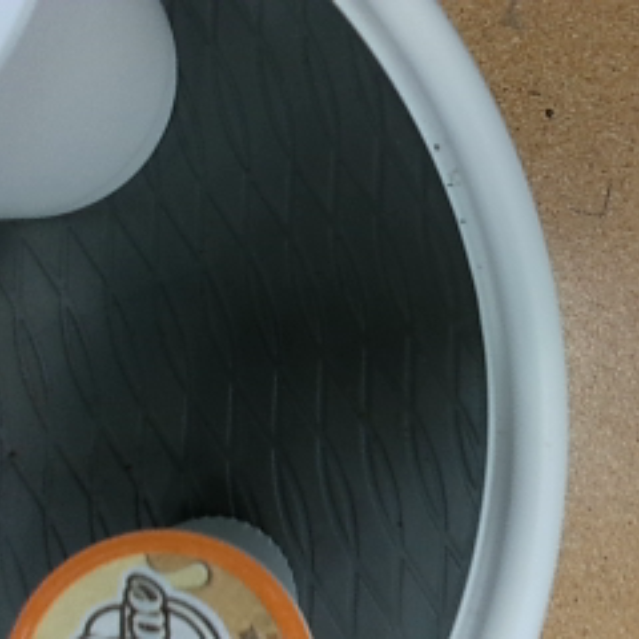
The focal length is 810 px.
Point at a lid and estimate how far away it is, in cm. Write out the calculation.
Pixel: (155, 584)
Endpoints: (41, 584), (278, 584)
Apparent span = 278 - 41 = 237 px
Actual span ≈ 3.7 cm
Depth = focal length * actual span / apparent span = 810 * 3.7 / 237 = 12.6 cm
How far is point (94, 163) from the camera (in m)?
0.150
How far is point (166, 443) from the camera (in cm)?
17.5
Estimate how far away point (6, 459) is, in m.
0.173
